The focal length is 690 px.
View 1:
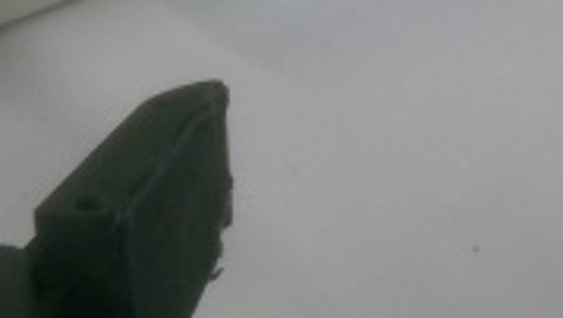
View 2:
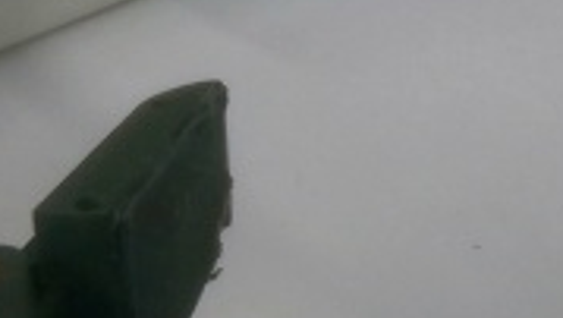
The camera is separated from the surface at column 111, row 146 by 8 cm.
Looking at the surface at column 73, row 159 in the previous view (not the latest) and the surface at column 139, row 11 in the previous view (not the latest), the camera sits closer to the surface at column 73, row 159 in the previous view (not the latest).
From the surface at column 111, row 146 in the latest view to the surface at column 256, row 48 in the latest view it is 28 cm.
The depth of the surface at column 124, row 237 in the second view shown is 7 cm.
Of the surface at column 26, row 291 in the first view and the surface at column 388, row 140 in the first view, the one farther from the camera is the surface at column 388, row 140 in the first view.
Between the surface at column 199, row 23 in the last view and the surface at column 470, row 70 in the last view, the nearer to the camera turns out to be the surface at column 470, row 70 in the last view.
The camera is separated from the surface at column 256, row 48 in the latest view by 36 cm.
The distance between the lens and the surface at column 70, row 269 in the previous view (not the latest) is 7 cm.
